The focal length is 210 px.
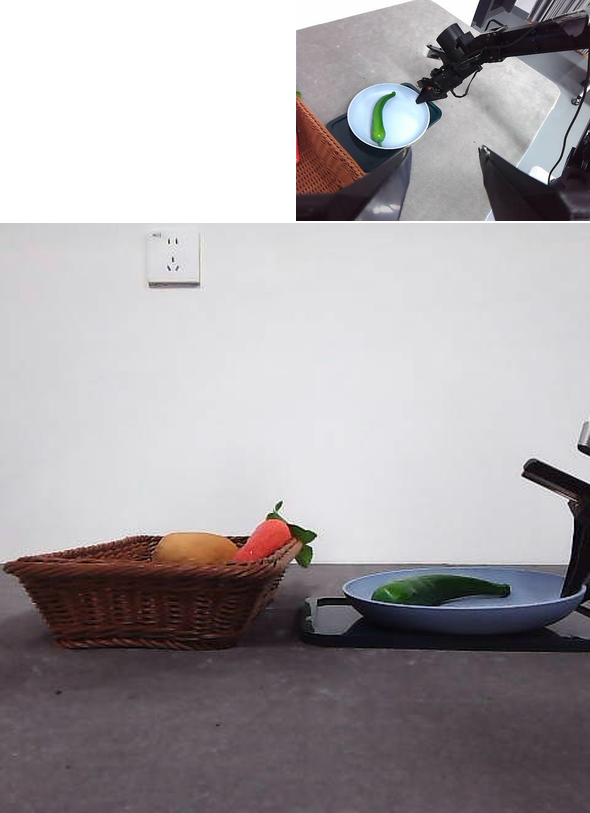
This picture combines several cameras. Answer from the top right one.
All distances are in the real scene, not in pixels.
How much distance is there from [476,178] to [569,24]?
0.378m

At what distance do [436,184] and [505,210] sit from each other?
415mm

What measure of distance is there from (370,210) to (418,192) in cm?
41.4

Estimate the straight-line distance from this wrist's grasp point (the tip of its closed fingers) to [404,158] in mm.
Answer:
26

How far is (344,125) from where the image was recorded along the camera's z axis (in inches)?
20.18

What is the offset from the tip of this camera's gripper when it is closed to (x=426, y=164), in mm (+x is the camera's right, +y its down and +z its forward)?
(-49, 101, 386)

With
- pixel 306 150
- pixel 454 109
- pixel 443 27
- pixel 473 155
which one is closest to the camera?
pixel 306 150

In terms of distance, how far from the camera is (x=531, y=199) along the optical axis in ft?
0.234

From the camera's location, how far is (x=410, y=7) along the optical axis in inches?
38.25

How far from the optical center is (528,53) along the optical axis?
40.2 cm

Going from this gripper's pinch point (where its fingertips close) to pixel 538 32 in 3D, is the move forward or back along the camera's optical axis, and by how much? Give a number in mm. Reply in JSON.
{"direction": "forward", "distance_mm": 251}

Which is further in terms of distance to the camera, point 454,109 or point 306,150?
point 454,109

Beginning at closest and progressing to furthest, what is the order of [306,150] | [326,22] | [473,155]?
[306,150] → [473,155] → [326,22]

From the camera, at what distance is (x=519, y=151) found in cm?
61.0

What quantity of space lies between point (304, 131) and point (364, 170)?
156 mm

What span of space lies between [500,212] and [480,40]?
0.398 meters

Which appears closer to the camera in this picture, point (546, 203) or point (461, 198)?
point (546, 203)

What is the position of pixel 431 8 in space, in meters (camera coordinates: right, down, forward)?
(-0.074, -0.500, 1.021)

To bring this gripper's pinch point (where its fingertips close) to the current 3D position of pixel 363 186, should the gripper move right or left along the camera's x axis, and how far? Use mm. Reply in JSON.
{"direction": "left", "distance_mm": 34}

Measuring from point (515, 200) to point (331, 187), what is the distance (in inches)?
17.27

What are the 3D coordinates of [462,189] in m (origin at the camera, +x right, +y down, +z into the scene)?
(0.039, 0.185, 0.494)

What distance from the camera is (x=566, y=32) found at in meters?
0.348

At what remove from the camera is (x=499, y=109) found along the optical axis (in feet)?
2.296

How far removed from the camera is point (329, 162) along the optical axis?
0.430 m

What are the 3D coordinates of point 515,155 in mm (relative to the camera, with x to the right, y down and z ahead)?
(199, 126, 599)

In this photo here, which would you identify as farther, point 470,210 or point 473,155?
point 473,155

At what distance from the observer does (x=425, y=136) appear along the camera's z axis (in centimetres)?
55.8
